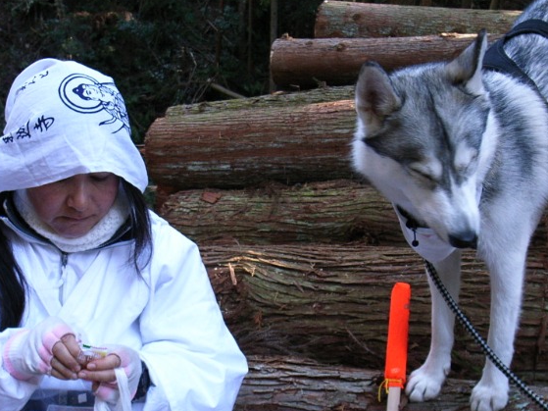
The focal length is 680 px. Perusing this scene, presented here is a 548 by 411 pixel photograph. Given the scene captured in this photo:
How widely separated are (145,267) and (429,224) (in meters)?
0.99

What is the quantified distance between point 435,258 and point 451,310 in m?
0.42

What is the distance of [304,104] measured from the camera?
19.8ft

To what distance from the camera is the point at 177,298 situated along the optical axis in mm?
2206

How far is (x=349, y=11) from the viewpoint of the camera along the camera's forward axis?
761cm

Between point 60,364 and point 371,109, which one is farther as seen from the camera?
point 371,109

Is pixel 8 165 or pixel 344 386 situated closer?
pixel 8 165

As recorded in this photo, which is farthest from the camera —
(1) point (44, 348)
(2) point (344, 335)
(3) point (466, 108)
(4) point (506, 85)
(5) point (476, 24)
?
(5) point (476, 24)

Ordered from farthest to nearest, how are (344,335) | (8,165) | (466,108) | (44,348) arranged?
1. (344,335)
2. (466,108)
3. (8,165)
4. (44,348)

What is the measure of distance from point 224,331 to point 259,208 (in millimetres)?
2852

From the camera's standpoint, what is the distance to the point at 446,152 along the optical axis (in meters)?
2.32

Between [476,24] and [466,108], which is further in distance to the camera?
[476,24]

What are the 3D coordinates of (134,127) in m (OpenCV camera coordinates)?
(-2.55, -1.43, 12.42)

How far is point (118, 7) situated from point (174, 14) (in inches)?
46.0

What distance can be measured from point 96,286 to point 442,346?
5.10 ft

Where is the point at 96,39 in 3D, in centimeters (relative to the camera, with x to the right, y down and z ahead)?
(-358, -333, 1375)

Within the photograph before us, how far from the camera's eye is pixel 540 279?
11.5 ft

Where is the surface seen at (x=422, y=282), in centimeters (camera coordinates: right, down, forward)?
(80, 42, 363)

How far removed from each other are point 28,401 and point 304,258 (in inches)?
86.6

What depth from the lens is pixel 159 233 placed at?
2293mm

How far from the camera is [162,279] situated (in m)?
2.22

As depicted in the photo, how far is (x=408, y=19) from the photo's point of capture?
7.45 metres

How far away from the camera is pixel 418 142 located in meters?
2.38
